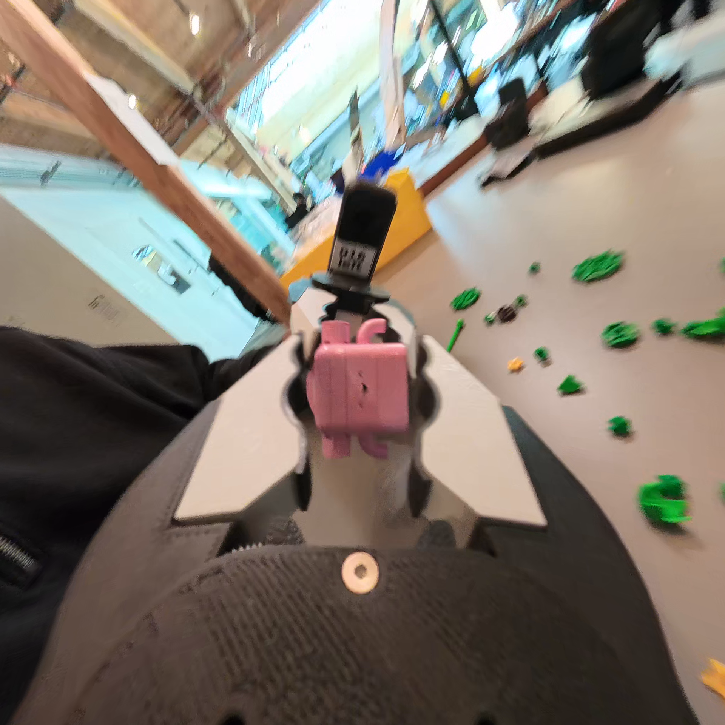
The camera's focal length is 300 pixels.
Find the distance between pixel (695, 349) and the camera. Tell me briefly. Roughly 141 millimetres.
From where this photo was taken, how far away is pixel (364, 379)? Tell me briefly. Maybe 154 millimetres.
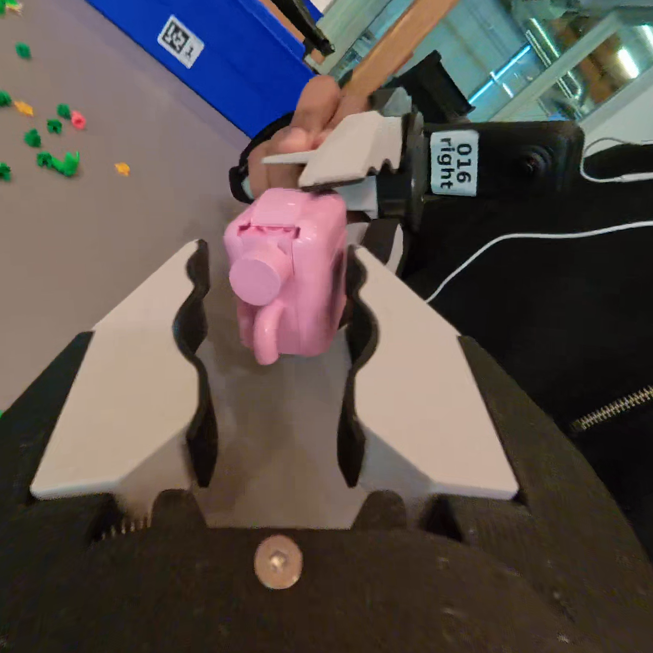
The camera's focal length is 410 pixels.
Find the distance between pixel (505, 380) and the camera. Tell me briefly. Roughly 87 millimetres.
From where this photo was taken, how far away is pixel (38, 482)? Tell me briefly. Maybe 61 millimetres.
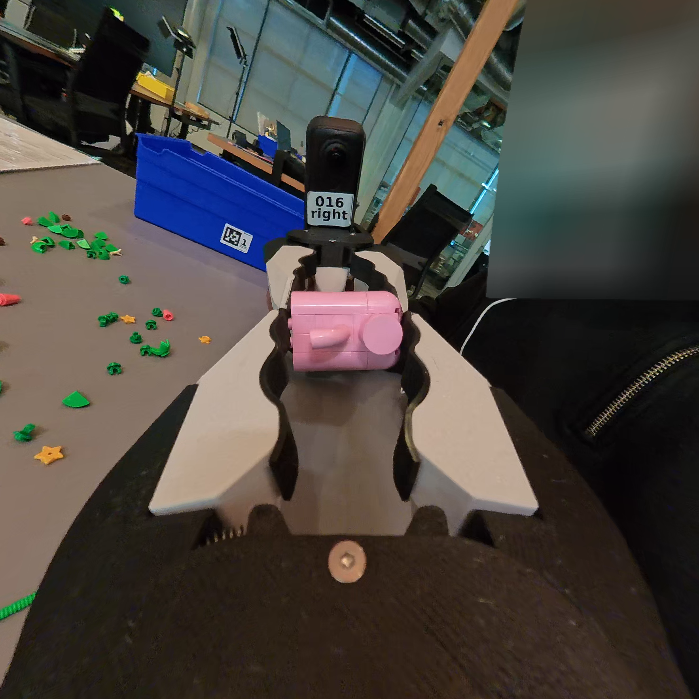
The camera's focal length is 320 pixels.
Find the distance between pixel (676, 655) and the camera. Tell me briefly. Roughly 146 millimetres.
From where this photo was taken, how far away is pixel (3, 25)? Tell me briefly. Maybe 1700 millimetres.
